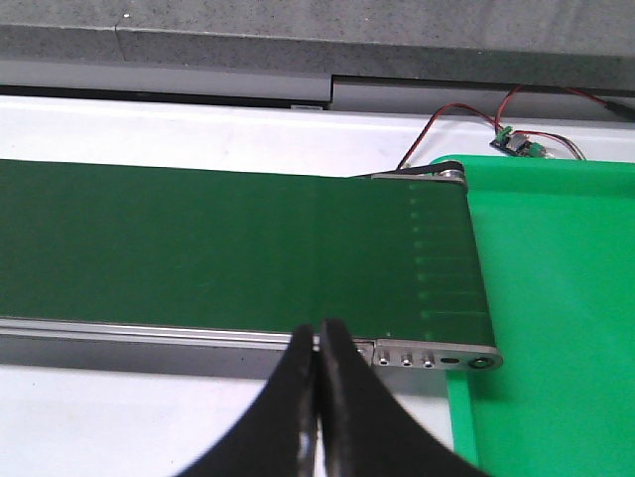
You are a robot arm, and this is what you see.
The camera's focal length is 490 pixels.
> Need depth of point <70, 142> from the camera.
That's 53.1 centimetres.
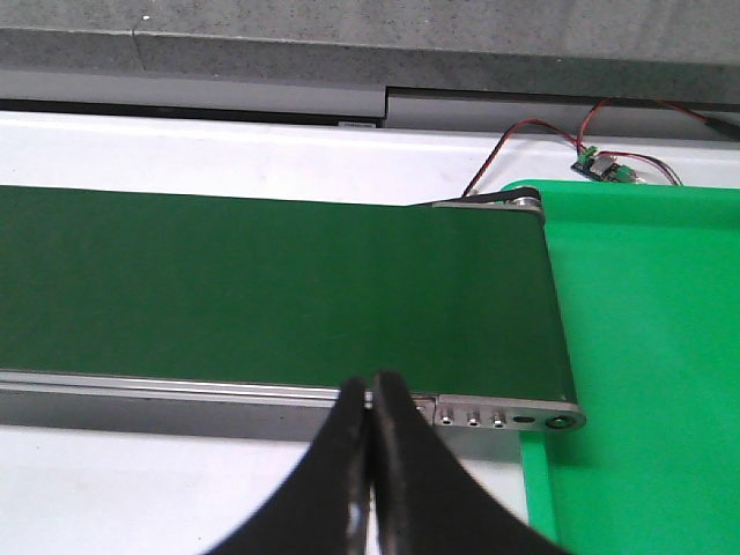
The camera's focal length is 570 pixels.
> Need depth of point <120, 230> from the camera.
That's 38.4 centimetres.
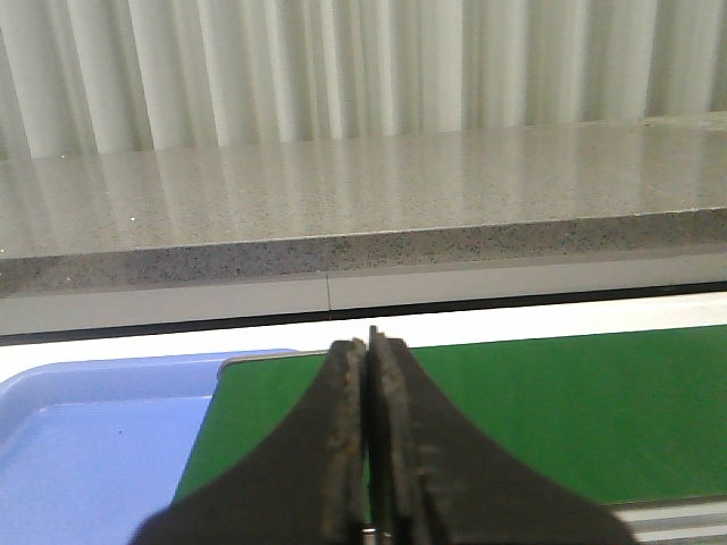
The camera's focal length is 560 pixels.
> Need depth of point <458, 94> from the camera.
That's 102.7 centimetres.
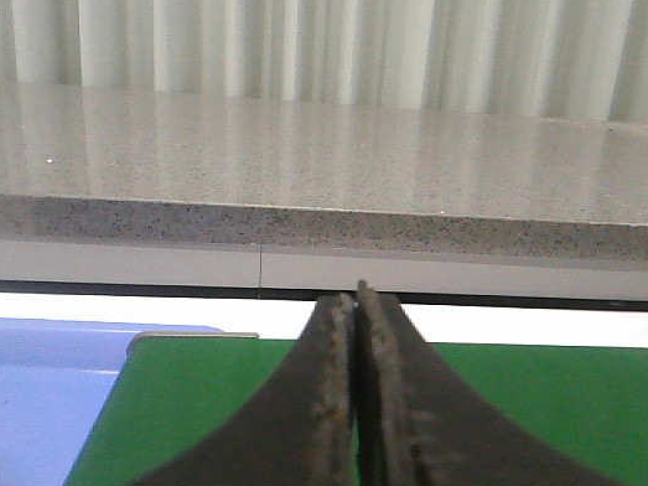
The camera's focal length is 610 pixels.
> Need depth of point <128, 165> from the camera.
That's 65.9 centimetres.
